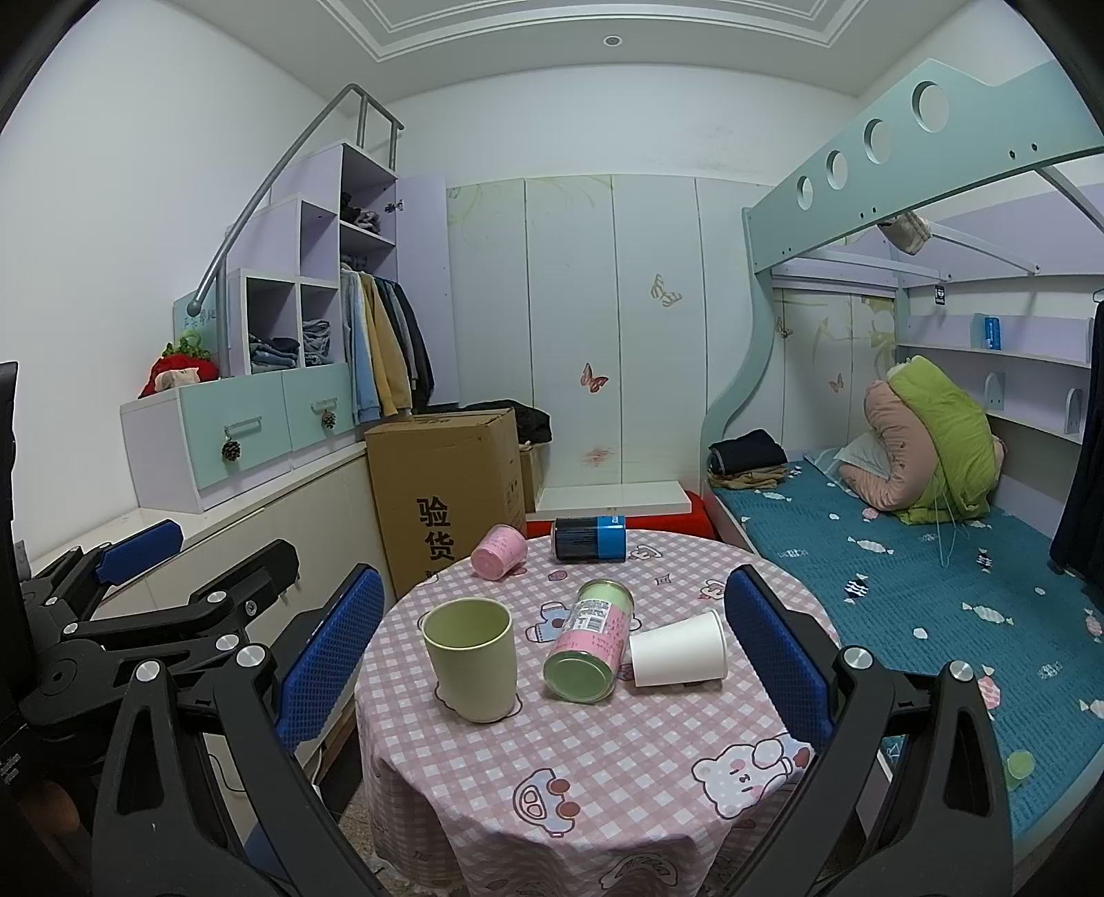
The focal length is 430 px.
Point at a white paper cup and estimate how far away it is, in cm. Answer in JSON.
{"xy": [688, 649], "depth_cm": 34.8}
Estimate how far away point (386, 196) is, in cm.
168.7
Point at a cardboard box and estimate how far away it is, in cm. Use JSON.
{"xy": [530, 452], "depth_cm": 173.3}
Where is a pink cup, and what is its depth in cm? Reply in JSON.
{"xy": [504, 546], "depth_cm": 61.3}
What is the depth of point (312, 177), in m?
1.233
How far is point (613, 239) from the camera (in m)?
1.757
